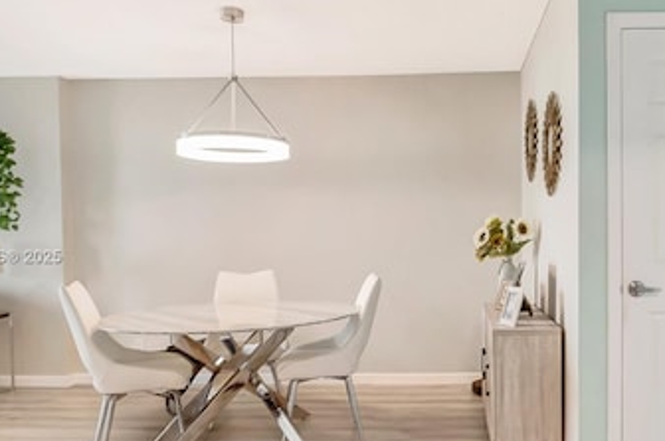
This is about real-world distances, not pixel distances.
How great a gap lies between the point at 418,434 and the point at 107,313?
290 cm

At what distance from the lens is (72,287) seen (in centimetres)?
364

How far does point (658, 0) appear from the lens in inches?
102

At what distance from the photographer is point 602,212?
2.60m

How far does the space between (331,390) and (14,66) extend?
333cm

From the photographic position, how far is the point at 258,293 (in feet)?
14.8

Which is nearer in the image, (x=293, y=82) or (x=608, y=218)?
(x=608, y=218)

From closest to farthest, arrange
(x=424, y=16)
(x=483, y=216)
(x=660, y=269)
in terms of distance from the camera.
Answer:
(x=660, y=269) < (x=424, y=16) < (x=483, y=216)

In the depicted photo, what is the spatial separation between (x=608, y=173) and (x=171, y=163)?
374 centimetres

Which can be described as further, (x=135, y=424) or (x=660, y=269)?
(x=135, y=424)

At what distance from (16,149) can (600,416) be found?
482 centimetres

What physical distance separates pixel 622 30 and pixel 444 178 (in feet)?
8.10

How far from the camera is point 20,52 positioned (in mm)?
4868

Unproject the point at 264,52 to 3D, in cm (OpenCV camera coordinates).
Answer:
(-44, -114, 464)

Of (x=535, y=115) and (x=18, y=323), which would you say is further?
(x=18, y=323)

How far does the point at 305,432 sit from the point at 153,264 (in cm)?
222

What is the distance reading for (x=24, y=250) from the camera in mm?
5486

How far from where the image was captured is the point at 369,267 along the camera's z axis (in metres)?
5.11

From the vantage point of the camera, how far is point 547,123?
3.39 m

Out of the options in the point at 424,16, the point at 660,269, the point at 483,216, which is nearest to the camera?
the point at 660,269

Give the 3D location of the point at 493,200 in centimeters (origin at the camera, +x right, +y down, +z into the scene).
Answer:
(127, -15, 492)

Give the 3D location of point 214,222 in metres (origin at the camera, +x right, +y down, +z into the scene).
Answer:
(-0.90, 0.03, 5.38)

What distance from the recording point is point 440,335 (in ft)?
16.3
